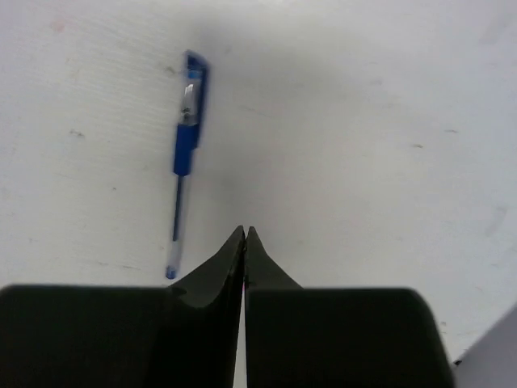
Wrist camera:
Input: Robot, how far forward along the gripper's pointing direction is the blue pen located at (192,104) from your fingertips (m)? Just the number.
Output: 0.058
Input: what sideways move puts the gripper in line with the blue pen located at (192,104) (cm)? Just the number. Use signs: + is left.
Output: 2.8
